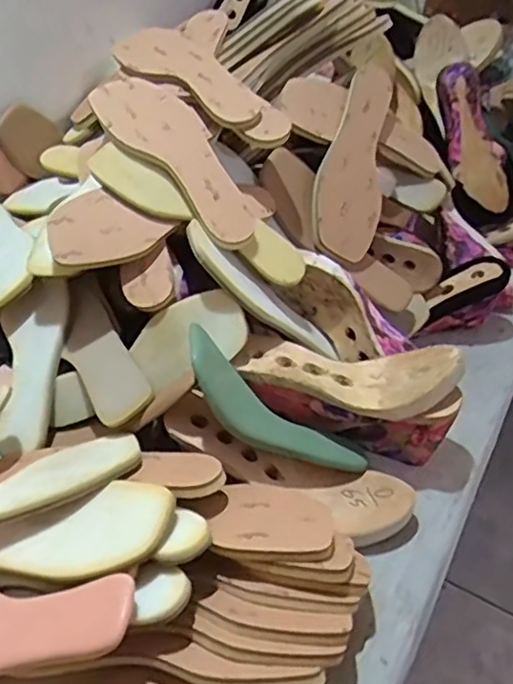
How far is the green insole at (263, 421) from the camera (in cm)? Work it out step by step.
Edges: (188, 329), (364, 471)
Actual size ≈ 21.4 cm
Apparent size = √((364 - 188)² + (471 - 329)²) = 226 px
Focal length ≈ 640 px
Distance from the camera = focal length × actual size / apparent size = 640 × 21.4 / 226 = 60.6 cm
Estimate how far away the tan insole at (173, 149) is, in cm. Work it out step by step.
Edges: (97, 86), (251, 234)
Actual size ≈ 22.7 cm
Apparent size = √((251 - 97)² + (234 - 86)²) = 214 px
Distance from the camera = focal length × actual size / apparent size = 640 × 22.7 / 214 = 67.9 cm
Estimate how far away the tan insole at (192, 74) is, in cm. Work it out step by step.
Edges: (116, 43), (259, 121)
Actual size ≈ 18.4 cm
Apparent size = √((259 - 116)² + (121 - 43)²) = 163 px
Distance from the camera = focal length × actual size / apparent size = 640 × 18.4 / 163 = 72.2 cm
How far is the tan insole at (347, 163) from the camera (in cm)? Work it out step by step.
Edges: (365, 64), (346, 263)
Actual size ≈ 23.8 cm
Apparent size = √((365 - 346)² + (263 - 64)²) = 200 px
Distance from the camera = focal length × actual size / apparent size = 640 × 23.8 / 200 = 76.2 cm
